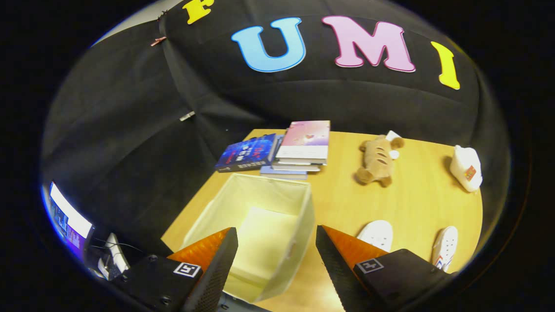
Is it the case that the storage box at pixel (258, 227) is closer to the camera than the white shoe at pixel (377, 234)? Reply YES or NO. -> NO.
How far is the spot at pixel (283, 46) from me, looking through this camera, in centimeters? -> Around 55.0 centimeters.
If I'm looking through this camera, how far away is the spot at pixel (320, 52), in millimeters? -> Around 522 millimeters.
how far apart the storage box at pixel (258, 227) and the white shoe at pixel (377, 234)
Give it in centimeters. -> Estimated: 31.8 centimeters.
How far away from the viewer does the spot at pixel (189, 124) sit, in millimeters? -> That's 963 millimeters.
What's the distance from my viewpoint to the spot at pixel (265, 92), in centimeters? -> Its depth is about 77.3 centimeters.
